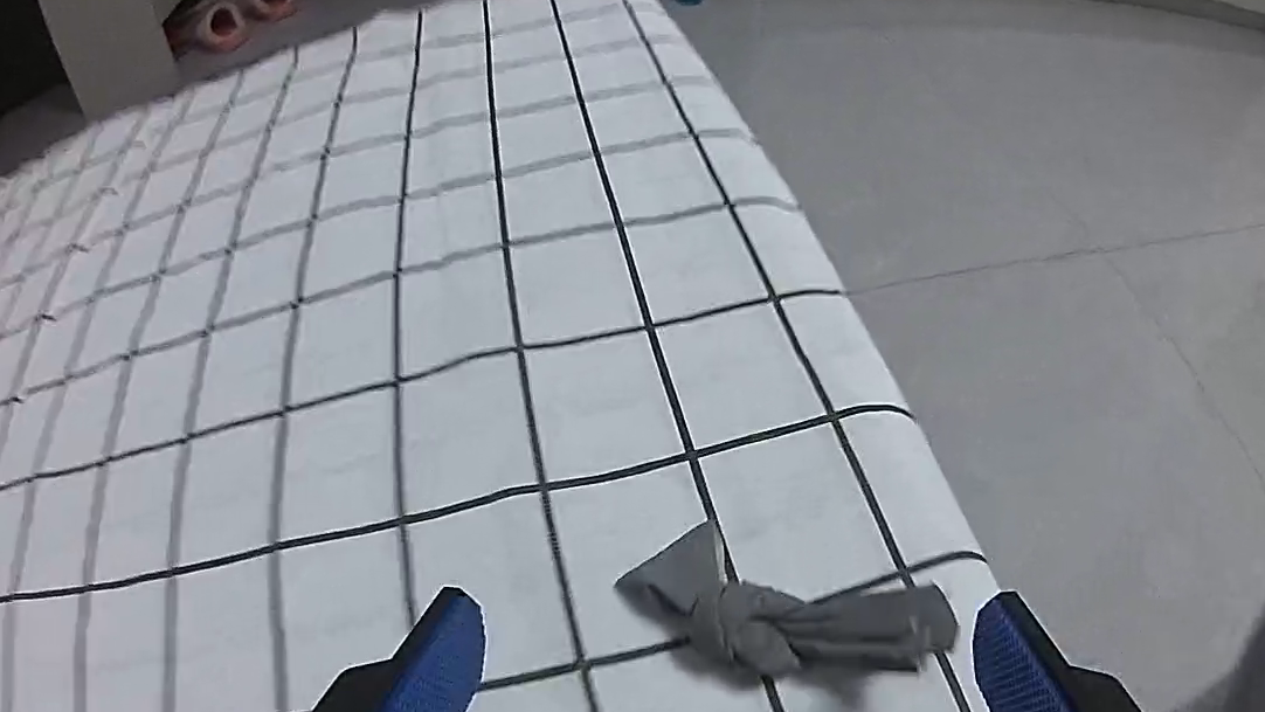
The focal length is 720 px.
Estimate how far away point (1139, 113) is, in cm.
119.8
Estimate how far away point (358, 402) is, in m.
0.190
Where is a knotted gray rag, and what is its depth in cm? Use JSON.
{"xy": [745, 624], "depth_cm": 14.7}
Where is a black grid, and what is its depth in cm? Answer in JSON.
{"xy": [615, 150], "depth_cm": 26.3}
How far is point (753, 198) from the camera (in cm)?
24.8
